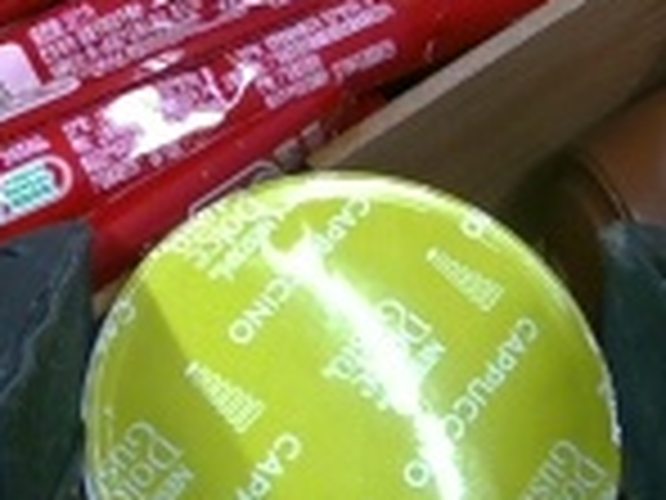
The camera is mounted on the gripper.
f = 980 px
**Would you say the wooden divider @ (533, 42) lies more than 10 inches from where the camera is?**
No.

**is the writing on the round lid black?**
no, it's white

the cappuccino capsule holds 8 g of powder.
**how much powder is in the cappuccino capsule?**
it holds 8 g of powder.

**Give me the range from the camera to the point at (249, 434). Tell me briefly.**
Close to 3.2 inches.

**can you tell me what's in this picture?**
a shiny yellow-green dolce gusto cappuccino capsule sits between two dark gripper fingers, with red printed wrappers and a wooden divider behind it.

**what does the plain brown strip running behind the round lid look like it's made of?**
wood

